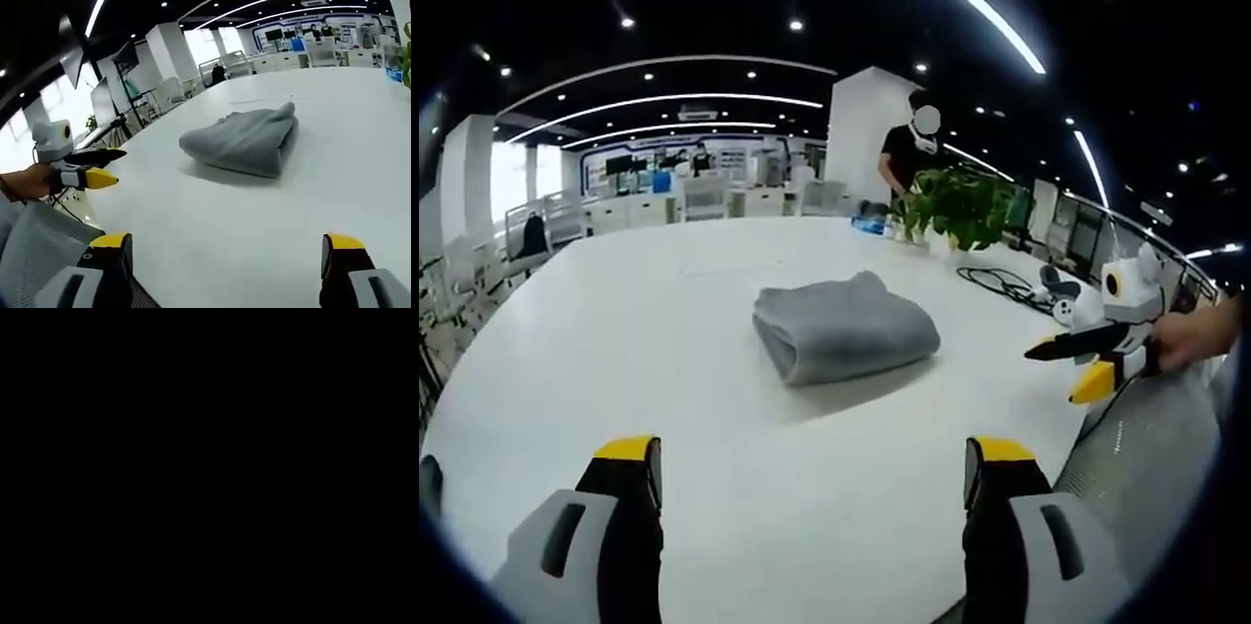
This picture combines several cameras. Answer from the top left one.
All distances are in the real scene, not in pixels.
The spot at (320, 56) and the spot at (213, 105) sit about 2.36 metres from each other.
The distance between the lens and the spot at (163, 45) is 3.85 metres.
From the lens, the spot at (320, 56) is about 1.82 metres away.
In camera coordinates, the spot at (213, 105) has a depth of 0.70 metres.
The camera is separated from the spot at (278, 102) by 0.47 metres.
